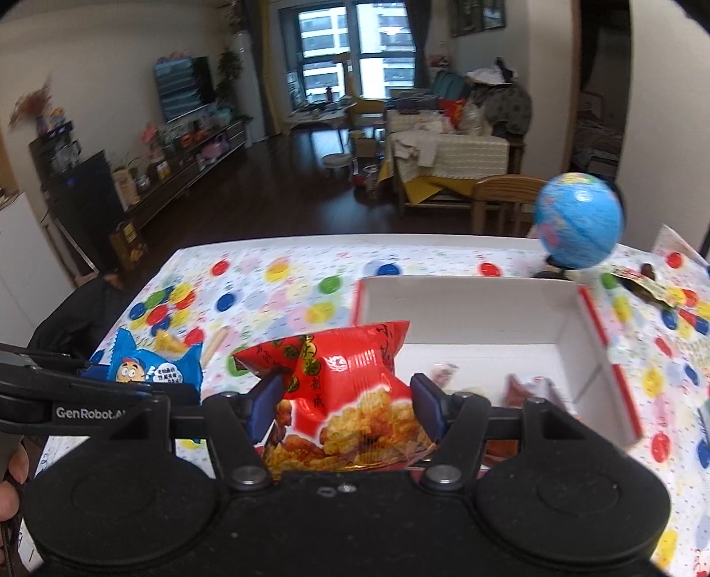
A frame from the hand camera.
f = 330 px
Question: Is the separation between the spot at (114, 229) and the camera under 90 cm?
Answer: no

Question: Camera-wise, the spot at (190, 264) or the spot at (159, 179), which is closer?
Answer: the spot at (190, 264)

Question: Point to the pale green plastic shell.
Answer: not in the image

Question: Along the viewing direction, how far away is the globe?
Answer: about 33.4 cm

